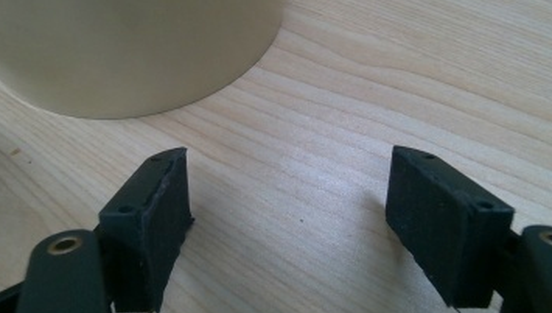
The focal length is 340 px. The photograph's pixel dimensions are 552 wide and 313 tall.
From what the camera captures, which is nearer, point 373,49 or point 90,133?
point 90,133

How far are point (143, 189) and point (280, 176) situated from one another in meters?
0.05

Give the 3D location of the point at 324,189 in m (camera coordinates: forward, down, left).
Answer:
(0.112, 0.011, -0.016)

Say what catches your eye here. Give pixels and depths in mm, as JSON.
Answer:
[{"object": "cream container", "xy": [109, 30], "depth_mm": 88}]

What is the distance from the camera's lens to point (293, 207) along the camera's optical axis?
0.11 metres

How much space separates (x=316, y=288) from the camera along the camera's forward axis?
9.7cm

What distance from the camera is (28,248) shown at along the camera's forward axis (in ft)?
0.32

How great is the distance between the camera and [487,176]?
11.7 centimetres

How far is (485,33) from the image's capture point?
152 mm

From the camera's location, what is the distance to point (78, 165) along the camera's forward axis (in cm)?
11.2

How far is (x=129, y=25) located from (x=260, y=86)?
0.181 feet

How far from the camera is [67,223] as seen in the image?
10.3cm

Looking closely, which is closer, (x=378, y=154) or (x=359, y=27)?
(x=378, y=154)

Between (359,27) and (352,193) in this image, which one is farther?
(359,27)

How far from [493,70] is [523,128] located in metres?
0.03

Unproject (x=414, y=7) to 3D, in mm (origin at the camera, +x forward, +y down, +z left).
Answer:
(159, -70, -65)

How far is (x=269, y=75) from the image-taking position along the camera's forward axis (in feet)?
0.44

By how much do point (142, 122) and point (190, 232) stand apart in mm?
47
